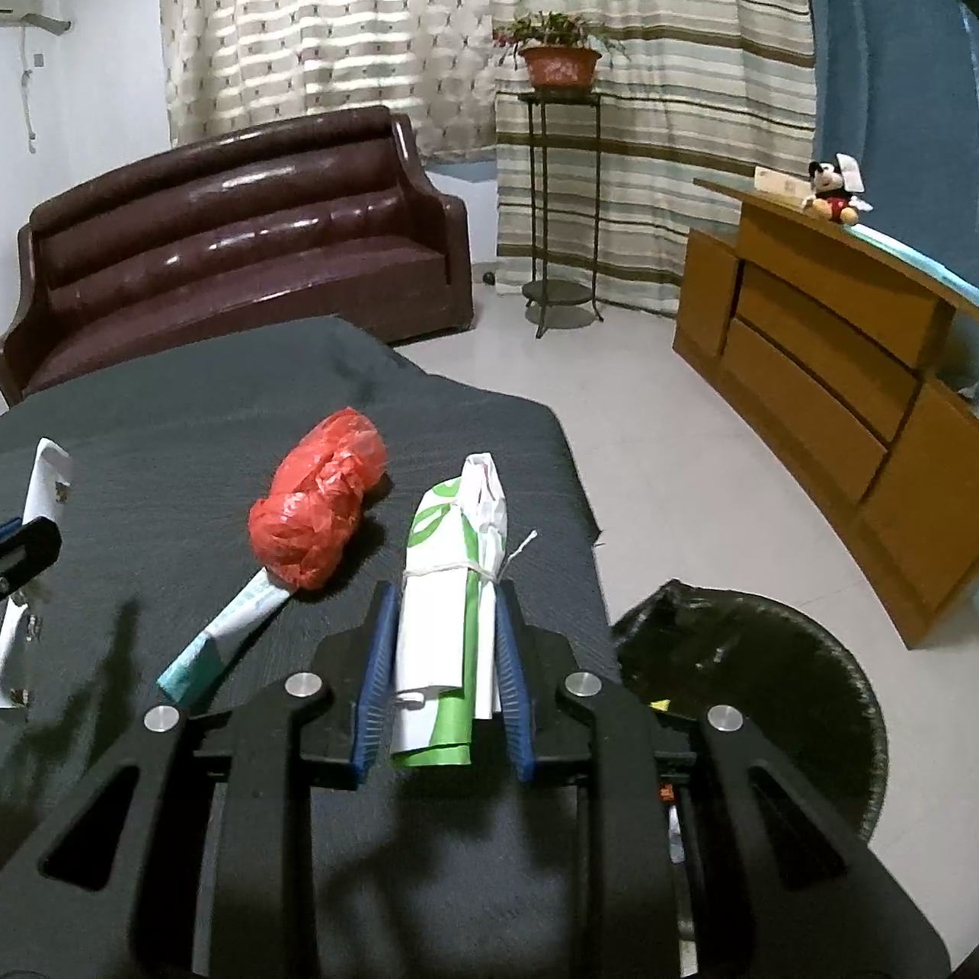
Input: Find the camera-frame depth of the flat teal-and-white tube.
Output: about 16.6 cm
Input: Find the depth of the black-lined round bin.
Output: about 26.6 cm
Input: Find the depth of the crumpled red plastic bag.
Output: about 19.0 cm
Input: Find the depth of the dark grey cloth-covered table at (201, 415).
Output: about 33.9 cm
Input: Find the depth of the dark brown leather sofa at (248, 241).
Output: about 158.7 cm
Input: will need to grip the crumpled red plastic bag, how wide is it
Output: about 4.6 cm
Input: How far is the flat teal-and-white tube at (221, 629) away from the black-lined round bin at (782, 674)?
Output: about 36.8 cm
